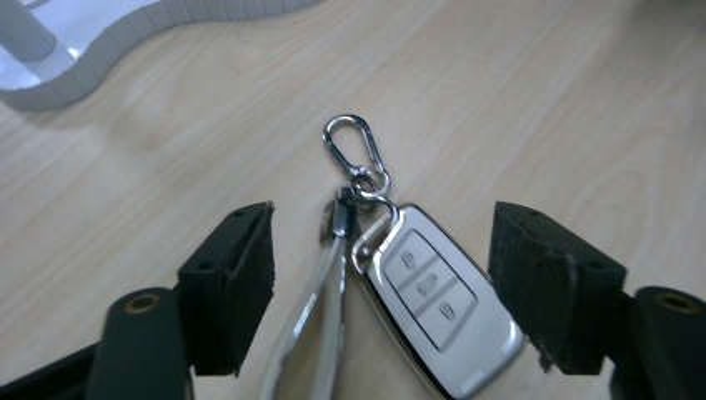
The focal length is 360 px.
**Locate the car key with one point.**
(437, 300)

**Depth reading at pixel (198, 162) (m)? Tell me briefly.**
0.167m or so.

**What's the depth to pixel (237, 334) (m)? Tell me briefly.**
Depth: 0.072m.

